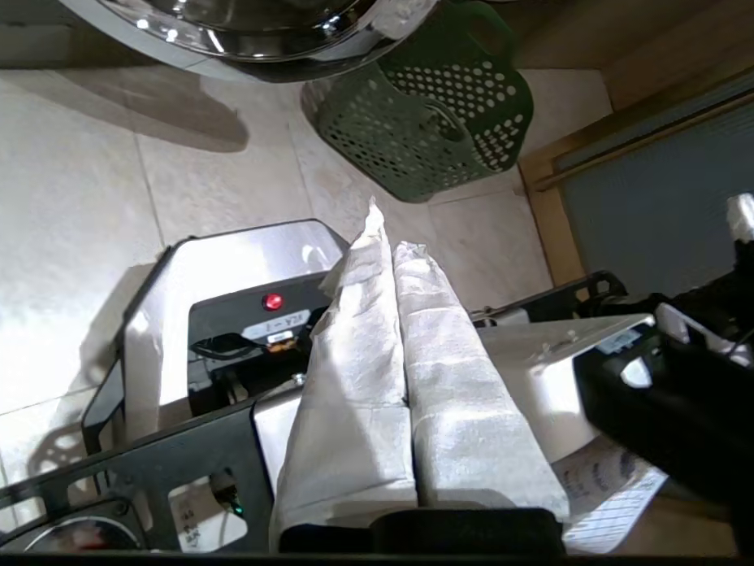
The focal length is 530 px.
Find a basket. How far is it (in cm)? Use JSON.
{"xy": [423, 118], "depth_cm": 100.4}
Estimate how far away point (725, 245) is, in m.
1.19
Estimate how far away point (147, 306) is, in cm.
74.8
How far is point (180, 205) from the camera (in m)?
1.06
